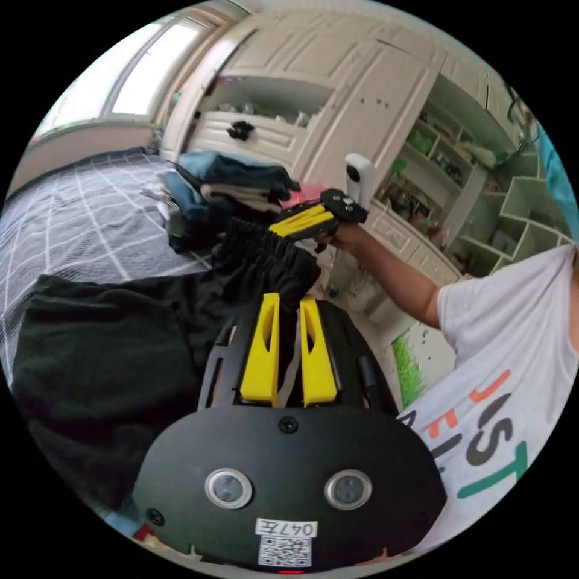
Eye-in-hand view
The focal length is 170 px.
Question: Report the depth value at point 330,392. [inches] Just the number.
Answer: 2.5

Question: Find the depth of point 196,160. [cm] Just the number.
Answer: 29.8

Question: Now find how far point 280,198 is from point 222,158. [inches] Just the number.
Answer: 11.7

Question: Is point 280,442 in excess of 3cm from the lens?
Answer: yes

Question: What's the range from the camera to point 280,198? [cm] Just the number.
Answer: 54.6

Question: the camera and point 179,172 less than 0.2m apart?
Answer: no

